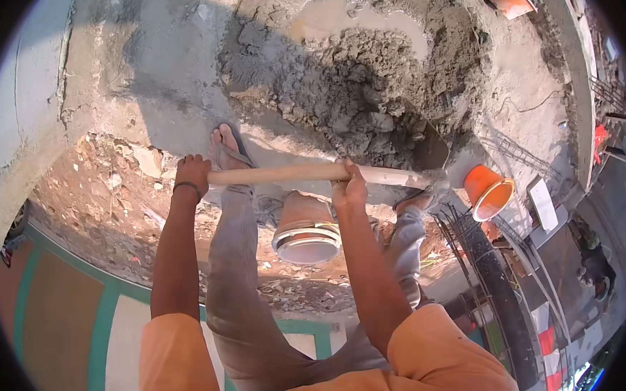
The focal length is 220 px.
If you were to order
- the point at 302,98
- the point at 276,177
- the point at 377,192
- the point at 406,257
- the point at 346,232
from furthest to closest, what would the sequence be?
the point at 377,192, the point at 302,98, the point at 406,257, the point at 276,177, the point at 346,232

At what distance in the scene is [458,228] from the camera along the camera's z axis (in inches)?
40.90

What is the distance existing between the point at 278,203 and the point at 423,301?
887 millimetres

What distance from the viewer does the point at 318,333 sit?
2314 mm

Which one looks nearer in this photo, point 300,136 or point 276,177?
point 276,177

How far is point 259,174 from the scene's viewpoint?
0.480m

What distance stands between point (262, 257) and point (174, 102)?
1.118m

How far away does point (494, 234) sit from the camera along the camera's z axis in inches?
55.24

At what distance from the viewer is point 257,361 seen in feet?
1.059

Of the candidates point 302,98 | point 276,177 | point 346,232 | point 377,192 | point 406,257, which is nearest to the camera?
point 346,232

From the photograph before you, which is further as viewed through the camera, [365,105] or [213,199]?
[213,199]

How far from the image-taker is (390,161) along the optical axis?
34.54 inches

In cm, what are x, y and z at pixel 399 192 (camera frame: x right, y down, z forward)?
(37.4, -1.1, 90.1)

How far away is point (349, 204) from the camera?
17.34 inches

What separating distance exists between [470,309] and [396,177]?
3.854 meters

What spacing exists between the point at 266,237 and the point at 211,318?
0.912 meters

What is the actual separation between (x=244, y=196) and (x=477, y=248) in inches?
58.04

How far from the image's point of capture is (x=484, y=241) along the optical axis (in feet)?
3.923

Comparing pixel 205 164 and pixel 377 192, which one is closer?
pixel 205 164

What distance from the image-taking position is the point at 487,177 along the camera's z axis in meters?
0.693

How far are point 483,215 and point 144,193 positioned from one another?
1.707 m

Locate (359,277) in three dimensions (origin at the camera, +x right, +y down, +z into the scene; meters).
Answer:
(0.085, 0.152, 0.383)

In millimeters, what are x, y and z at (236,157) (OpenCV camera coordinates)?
(-234, -115, 639)
